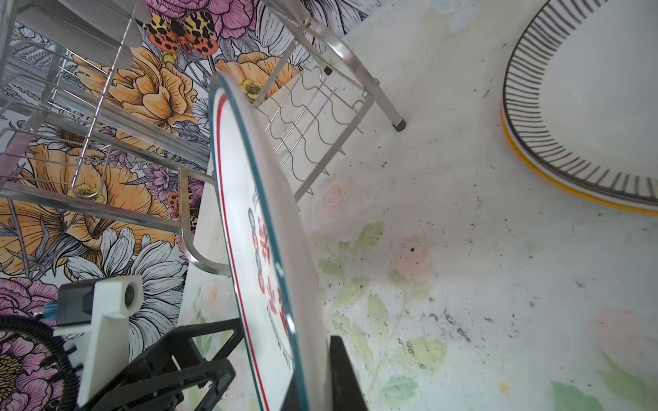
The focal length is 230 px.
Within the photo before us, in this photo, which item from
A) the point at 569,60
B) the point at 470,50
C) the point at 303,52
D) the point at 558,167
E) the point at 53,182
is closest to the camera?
the point at 558,167

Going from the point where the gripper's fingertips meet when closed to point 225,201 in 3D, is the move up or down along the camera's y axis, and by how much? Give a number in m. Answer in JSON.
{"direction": "up", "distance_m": 0.062}

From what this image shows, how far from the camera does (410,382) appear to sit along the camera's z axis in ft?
0.784

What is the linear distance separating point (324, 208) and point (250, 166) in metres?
0.313

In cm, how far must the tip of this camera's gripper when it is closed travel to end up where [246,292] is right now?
12.8

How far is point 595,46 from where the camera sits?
19.4cm

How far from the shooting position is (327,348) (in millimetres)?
70

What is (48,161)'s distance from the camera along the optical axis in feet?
1.803

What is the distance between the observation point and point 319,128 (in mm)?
438

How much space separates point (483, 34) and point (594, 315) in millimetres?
296

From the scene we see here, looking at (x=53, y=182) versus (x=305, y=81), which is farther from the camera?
(x=53, y=182)

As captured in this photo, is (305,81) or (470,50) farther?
(305,81)

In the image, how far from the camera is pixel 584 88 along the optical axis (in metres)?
0.192

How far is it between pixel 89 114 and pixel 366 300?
2.752 ft

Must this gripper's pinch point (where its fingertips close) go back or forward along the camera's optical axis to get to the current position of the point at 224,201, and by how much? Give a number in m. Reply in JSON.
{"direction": "forward", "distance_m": 0.090}

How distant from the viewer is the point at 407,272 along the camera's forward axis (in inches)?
10.57

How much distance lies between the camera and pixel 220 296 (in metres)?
0.521

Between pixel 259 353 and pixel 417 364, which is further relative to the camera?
pixel 417 364

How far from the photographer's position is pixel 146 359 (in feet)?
0.663

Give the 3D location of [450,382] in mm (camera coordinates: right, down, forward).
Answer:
(122, 146, 218)

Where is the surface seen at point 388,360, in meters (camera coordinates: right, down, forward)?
(0.074, 0.149, 0.258)

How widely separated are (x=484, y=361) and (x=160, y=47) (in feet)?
2.434

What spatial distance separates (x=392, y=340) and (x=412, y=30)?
1.349ft

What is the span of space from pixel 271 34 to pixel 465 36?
362 millimetres

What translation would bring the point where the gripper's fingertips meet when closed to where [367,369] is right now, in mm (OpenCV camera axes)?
(54, 117, 177)

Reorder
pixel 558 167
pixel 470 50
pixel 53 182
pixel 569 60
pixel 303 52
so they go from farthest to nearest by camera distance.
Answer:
pixel 53 182 → pixel 303 52 → pixel 470 50 → pixel 569 60 → pixel 558 167

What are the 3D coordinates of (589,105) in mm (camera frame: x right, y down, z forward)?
(220, -87, 190)
